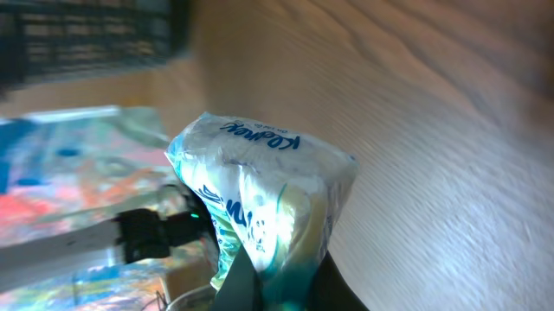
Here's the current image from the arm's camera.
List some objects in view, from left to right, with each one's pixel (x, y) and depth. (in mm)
black basket: [41, 41], 368 mm
colorful plastic package: [66, 170], 952 mm

